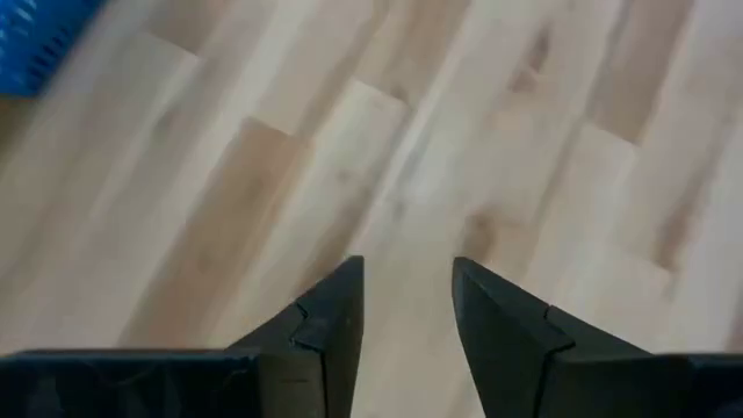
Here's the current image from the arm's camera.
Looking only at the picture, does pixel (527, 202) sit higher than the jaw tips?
yes
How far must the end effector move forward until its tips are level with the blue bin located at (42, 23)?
11.7 centimetres
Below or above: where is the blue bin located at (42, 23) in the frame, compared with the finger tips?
above
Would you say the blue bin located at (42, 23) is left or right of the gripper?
left
